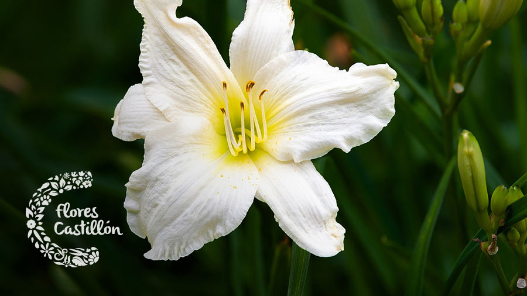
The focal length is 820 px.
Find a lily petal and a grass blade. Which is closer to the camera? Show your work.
Lily petal: pixel (322, 105), depth ≈ 34.7 cm
Grass blade: pixel (336, 23), depth ≈ 40.7 cm
Comparison: 34.7 < 40.7
Closer to the camera: lily petal
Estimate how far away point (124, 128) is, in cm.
34.1
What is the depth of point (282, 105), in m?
0.36
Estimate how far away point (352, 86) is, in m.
0.34
